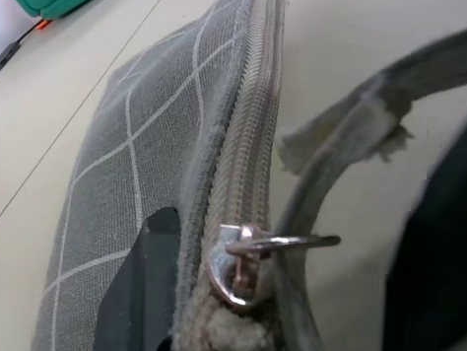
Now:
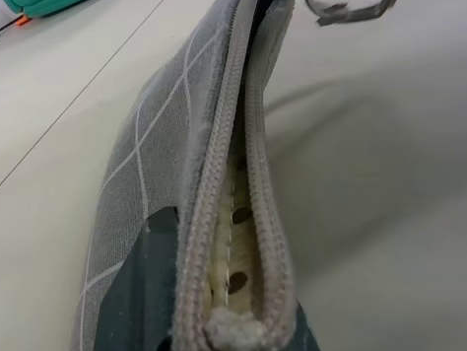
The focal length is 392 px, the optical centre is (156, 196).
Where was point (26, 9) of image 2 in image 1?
[43, 11]
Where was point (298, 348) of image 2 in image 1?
on the gripper
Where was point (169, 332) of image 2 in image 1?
on the gripper
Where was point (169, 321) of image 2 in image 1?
on the gripper
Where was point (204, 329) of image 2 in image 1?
on the gripper
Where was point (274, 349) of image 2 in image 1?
on the gripper
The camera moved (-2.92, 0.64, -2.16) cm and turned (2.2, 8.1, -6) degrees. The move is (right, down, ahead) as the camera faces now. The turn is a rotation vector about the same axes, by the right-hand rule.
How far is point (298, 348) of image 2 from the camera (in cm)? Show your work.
Same point in image 1: it moves with the camera, so can't triangulate
Estimated depth ≈ 6.0 cm
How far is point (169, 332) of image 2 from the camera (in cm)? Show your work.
Same point in image 1: it moves with the camera, so can't triangulate
Estimated depth ≈ 5.9 cm
